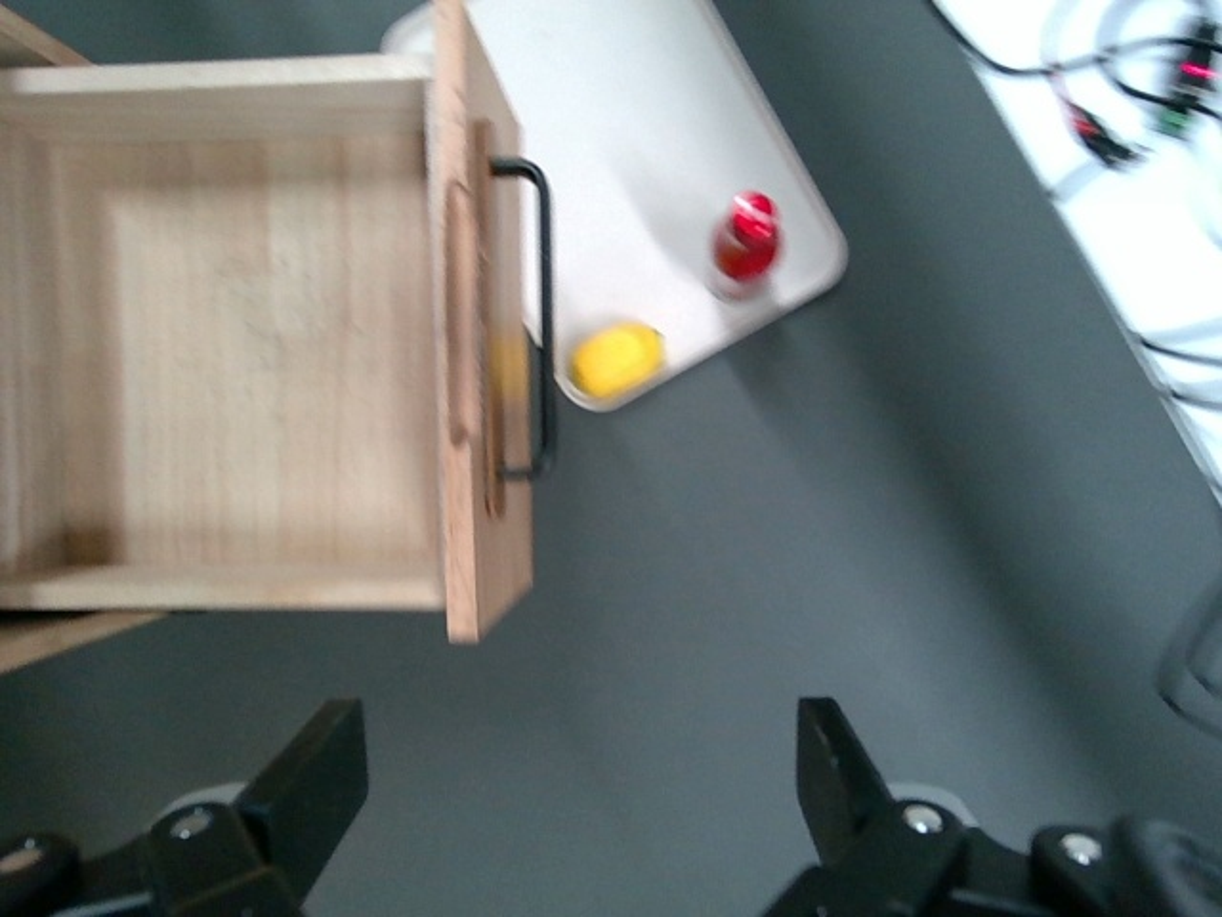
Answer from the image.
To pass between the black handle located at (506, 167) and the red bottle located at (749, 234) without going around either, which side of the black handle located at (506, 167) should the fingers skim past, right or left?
right

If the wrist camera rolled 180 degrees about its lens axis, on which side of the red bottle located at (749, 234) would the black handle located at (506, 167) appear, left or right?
right

